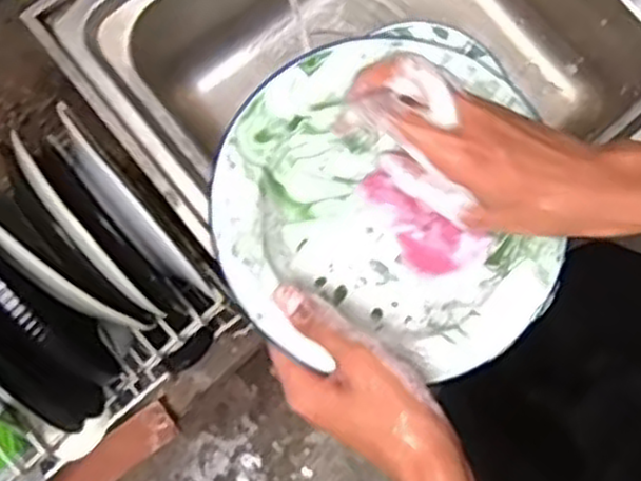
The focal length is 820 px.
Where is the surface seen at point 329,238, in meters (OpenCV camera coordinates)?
(0.006, -0.001, 0.519)

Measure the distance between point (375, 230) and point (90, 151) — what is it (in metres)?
0.33

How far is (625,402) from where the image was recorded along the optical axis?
0.53m

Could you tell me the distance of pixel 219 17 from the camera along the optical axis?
0.93 meters

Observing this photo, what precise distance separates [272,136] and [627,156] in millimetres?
212

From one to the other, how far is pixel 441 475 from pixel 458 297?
0.12m

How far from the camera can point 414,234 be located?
0.50 metres

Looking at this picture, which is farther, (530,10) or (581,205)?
(530,10)

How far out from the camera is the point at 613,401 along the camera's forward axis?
1.810 ft

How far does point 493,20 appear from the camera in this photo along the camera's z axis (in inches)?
36.23

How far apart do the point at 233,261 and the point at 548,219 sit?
182mm

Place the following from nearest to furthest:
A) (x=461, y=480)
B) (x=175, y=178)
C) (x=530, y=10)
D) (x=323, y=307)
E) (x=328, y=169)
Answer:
(x=461, y=480), (x=323, y=307), (x=328, y=169), (x=175, y=178), (x=530, y=10)

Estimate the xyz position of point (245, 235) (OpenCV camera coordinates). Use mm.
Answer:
(-45, -3, 494)

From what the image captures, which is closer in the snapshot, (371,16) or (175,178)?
(175,178)

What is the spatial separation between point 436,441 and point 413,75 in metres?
0.20

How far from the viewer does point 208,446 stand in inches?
54.56

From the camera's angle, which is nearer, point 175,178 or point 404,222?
point 404,222

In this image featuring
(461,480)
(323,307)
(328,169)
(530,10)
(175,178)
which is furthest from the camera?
(530,10)

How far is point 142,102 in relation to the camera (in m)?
0.76

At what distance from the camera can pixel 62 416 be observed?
2.126ft

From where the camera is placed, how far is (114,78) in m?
0.76

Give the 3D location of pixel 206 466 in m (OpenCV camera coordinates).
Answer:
(-0.185, 0.368, 1.384)

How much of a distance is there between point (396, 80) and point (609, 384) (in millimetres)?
283
